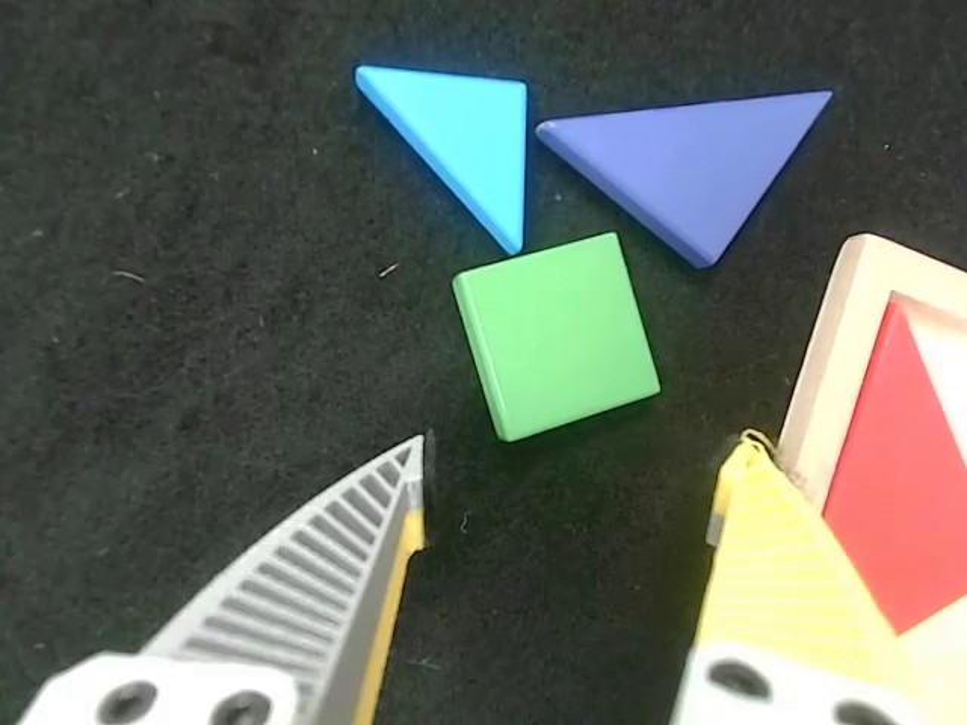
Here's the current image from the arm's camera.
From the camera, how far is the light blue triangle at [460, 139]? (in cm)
approx. 13.6 cm
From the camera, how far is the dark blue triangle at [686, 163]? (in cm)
approx. 14.4 cm
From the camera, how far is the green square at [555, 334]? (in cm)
approx. 13.9 cm
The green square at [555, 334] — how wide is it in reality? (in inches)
approx. 1.4 in
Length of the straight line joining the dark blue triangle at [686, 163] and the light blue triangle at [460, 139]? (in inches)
approx. 1.9 in
